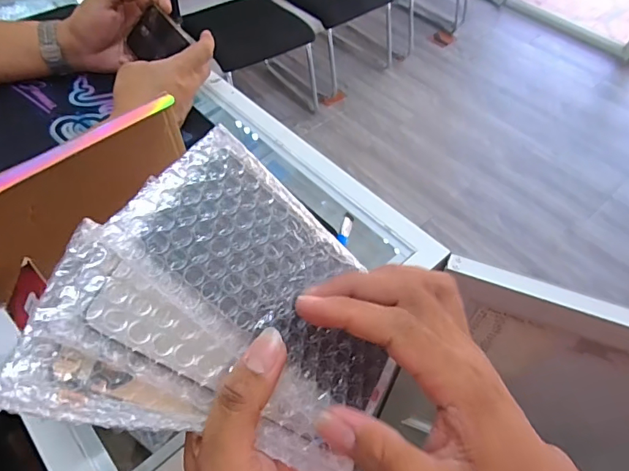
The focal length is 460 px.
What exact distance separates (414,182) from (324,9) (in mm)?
896

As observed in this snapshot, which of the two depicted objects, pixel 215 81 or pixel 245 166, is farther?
pixel 215 81

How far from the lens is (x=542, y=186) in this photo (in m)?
1.919

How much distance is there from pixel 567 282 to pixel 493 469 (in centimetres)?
161.9

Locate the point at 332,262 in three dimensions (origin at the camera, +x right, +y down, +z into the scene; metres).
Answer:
(0.010, 0.015, 0.263)

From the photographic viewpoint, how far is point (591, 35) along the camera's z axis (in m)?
2.368

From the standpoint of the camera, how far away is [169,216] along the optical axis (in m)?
0.222

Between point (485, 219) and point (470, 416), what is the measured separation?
5.851 ft

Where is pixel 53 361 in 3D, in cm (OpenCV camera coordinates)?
(-11.3, 5.5, 20.0)

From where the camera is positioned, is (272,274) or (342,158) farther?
(342,158)

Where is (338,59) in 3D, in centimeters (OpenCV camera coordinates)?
(12.5, -91.8, 236.7)

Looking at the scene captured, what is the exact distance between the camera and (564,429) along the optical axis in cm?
89.8

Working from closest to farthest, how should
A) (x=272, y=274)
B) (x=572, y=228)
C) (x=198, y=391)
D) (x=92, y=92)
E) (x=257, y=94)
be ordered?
1. (x=198, y=391)
2. (x=272, y=274)
3. (x=92, y=92)
4. (x=572, y=228)
5. (x=257, y=94)

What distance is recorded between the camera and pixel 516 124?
6.837ft

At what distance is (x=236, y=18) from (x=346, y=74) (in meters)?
0.654

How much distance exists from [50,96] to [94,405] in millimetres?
580

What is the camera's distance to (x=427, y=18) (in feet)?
7.938

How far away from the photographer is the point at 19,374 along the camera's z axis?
19.2 centimetres

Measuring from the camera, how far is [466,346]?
0.228 m

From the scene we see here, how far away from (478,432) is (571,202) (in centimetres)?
192.1

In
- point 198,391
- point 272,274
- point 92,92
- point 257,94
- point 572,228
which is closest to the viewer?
point 198,391

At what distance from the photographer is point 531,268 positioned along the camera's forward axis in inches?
64.85

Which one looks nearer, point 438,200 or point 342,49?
point 438,200
